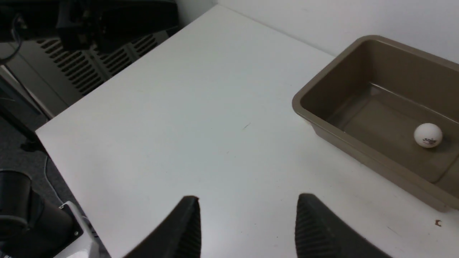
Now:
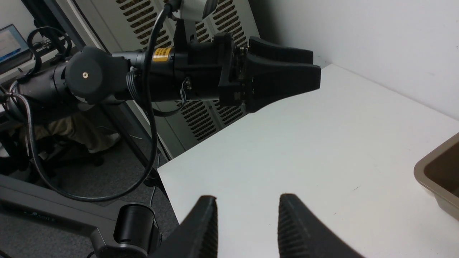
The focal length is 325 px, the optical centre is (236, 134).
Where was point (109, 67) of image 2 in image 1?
moved
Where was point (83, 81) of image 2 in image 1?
moved
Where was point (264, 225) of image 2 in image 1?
[160, 173]
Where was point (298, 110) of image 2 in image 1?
[188, 54]
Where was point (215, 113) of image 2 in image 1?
[99, 64]
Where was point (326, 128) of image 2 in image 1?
[217, 71]
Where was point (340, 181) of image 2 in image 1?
[231, 121]
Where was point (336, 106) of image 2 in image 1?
[225, 48]
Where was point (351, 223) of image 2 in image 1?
[243, 158]
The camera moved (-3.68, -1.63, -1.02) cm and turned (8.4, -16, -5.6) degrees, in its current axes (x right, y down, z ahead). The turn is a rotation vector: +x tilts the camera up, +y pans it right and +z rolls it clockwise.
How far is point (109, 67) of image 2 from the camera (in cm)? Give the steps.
Match in image 1: it moved, so can't triangulate
Depth: about 32.3 cm
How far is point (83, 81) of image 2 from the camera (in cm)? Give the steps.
Match in image 1: it moved, so can't triangulate
Depth: about 31.9 cm
